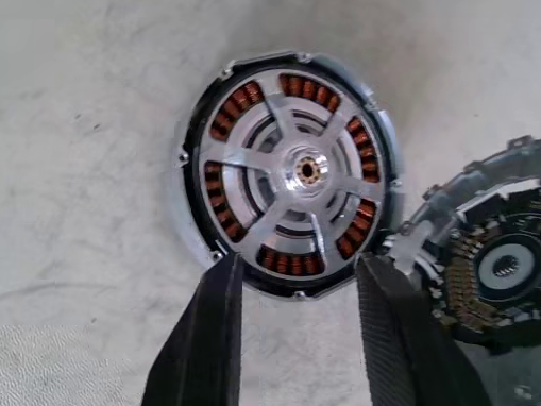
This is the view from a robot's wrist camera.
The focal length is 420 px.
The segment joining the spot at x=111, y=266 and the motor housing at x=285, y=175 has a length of 75 mm.
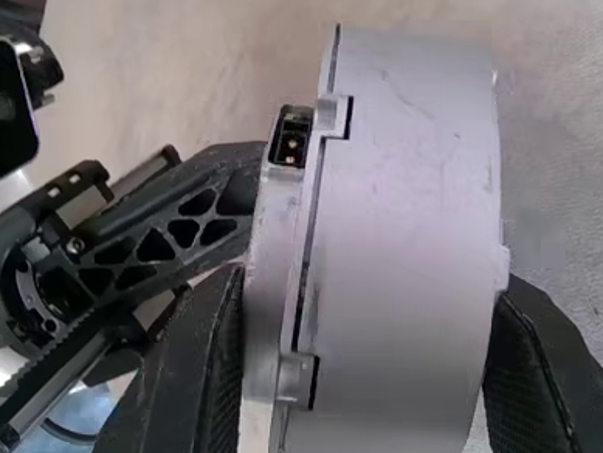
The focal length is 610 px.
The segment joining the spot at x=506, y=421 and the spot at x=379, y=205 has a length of 33 mm.
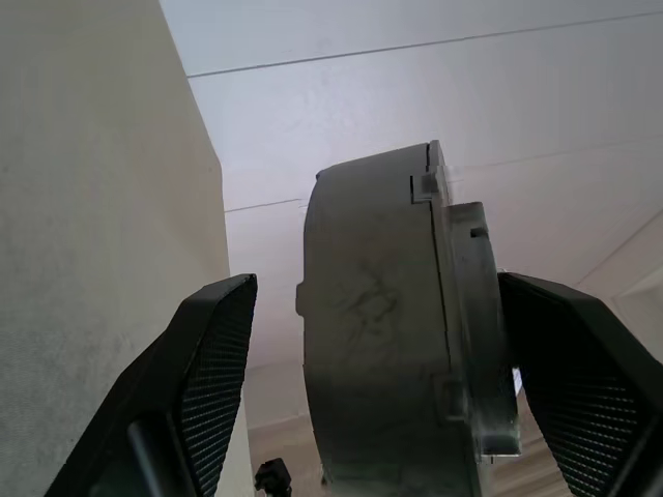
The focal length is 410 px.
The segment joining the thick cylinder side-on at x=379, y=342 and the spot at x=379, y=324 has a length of 4 mm.
